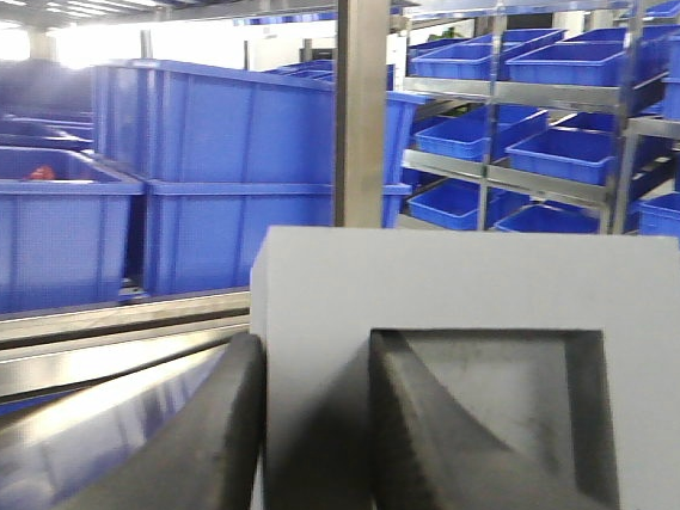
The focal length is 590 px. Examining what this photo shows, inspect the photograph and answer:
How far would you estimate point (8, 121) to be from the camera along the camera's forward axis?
124.4 centimetres

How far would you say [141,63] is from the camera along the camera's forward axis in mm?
782

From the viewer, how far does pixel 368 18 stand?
776 mm

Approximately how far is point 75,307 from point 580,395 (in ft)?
2.272

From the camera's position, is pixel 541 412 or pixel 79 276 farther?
pixel 79 276

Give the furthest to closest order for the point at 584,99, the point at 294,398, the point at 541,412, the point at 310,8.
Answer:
the point at 584,99, the point at 310,8, the point at 541,412, the point at 294,398

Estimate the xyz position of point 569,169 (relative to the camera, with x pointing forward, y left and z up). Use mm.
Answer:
(2667, -1017, 385)

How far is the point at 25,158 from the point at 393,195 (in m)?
0.622

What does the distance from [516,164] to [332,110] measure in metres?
2.239

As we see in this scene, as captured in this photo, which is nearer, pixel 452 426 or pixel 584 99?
pixel 452 426

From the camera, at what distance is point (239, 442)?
3.57 inches

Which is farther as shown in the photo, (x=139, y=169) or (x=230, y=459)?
(x=139, y=169)

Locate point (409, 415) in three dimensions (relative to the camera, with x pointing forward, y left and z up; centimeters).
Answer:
(8.5, -1.0, -2.2)

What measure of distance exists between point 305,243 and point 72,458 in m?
0.540

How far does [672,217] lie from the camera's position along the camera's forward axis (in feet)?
7.962

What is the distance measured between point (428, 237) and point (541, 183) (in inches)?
112.82

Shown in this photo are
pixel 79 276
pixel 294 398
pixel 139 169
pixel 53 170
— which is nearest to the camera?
pixel 294 398

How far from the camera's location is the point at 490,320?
11.9 centimetres

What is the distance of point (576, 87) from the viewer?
2566mm

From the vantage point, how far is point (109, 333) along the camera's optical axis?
2.427ft

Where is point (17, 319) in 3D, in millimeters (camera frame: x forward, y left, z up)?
(658, 361, -72)

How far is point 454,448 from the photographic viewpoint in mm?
77

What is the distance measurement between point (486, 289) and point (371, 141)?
0.740 meters
